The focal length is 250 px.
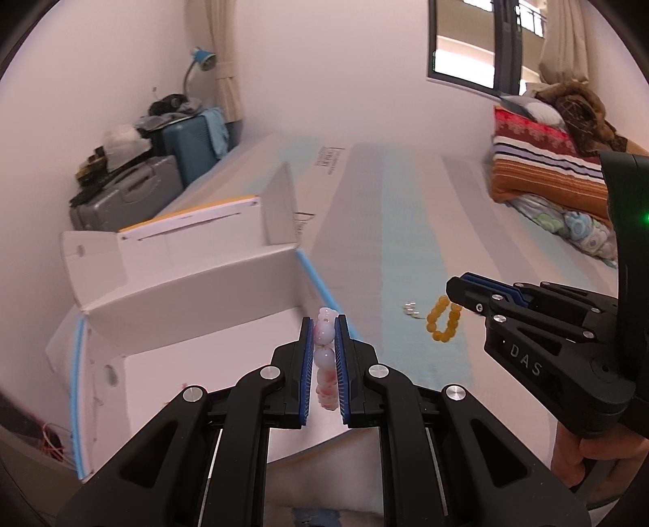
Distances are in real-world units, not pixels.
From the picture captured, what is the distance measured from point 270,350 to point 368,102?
1.187m

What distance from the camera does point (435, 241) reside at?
577mm

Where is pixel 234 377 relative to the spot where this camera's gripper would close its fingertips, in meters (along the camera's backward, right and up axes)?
(-0.174, -0.121, -0.117)

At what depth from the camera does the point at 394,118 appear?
1.044m

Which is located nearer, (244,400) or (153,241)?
(244,400)

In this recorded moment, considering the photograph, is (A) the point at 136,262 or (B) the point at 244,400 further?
(A) the point at 136,262

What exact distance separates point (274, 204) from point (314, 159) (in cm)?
66.1

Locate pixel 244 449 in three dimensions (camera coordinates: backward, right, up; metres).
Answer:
(-0.044, -0.018, -0.042)

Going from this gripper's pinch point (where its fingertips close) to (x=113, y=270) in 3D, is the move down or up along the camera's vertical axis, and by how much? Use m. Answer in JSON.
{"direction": "up", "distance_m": 0.027}

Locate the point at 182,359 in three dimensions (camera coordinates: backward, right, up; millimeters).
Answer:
(-315, -211, -141)

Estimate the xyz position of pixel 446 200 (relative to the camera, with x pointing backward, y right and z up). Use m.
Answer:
(-0.767, 0.428, 0.227)

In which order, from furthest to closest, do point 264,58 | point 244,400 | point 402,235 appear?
point 264,58 → point 402,235 → point 244,400

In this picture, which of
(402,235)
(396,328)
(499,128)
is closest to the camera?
(396,328)

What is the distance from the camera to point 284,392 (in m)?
0.071

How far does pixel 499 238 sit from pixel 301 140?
38.28 inches

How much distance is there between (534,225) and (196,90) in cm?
172.2

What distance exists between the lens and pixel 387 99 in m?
0.990

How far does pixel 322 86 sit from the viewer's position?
39.38 inches

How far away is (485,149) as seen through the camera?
1.017m

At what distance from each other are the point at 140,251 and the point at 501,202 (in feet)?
3.959

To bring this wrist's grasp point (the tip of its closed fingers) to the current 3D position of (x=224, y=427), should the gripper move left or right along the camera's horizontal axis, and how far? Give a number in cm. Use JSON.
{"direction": "left", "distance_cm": 2.5}

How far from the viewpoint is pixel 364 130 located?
3.650ft

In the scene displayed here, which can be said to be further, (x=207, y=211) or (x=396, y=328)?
(x=207, y=211)

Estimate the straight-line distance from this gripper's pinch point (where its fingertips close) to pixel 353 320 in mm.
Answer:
267

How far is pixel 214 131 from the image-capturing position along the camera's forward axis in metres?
0.976

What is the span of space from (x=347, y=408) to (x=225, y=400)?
0.039 m

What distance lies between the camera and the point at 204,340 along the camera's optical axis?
1.130 ft
